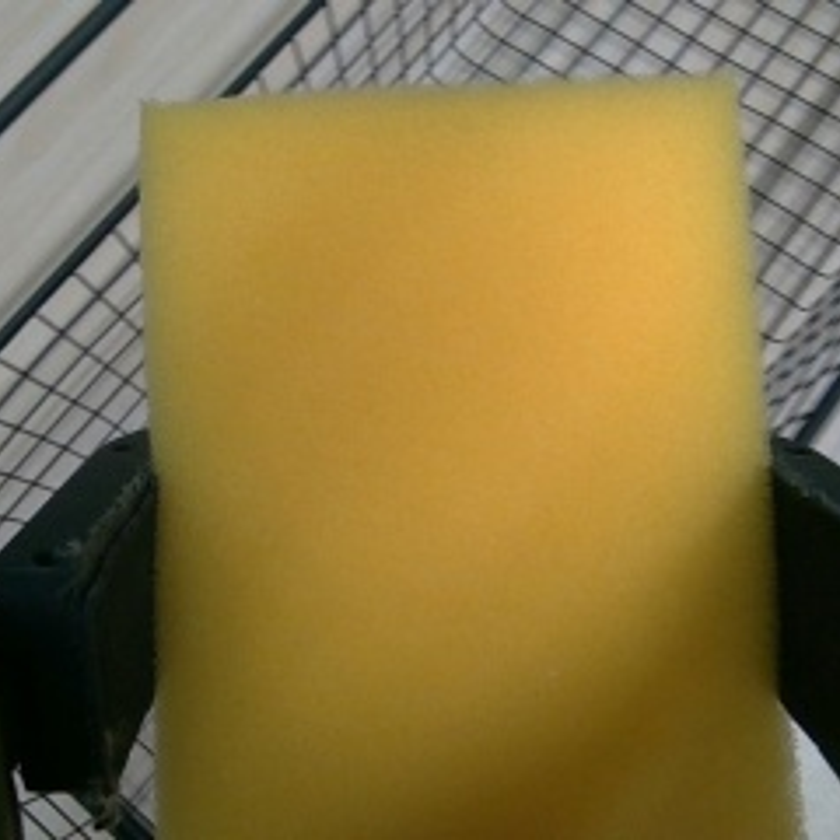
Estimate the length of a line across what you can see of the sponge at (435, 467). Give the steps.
Physical span ≈ 6.5 cm
Edges: (159, 475), (764, 458)
Apparent span = √((764 − 159)² + (475 − 458)²) = 605 px
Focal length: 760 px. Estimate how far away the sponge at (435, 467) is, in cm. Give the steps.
Distance = focal length × physical span / apparent span = 760 × 6.5 / 605 = 8.2 cm
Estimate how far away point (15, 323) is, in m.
0.166
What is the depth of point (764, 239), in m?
0.239
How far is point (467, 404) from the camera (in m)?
0.079
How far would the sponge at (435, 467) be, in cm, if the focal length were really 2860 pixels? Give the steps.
Distance = focal length × physical span / apparent span = 2860 × 6.5 / 605 = 30.7 cm
